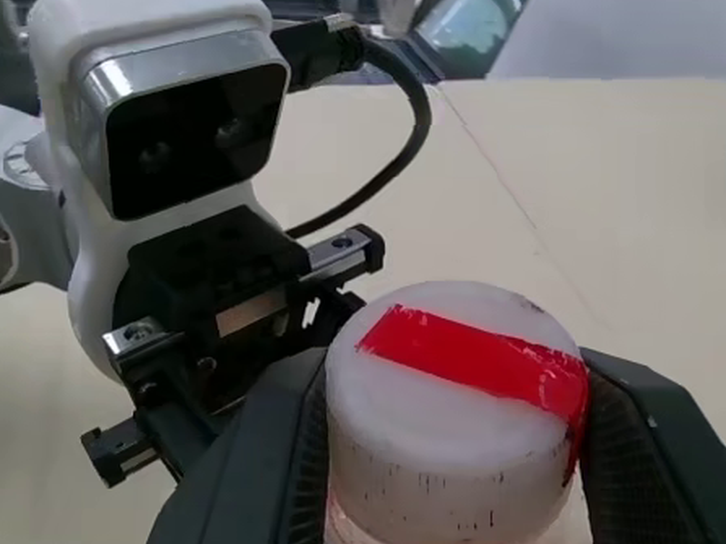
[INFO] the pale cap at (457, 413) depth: 8 centimeters
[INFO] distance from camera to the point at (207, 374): 16 centimeters
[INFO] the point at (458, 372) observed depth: 9 centimeters
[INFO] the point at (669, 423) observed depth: 7 centimeters
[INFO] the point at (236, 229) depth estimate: 18 centimeters
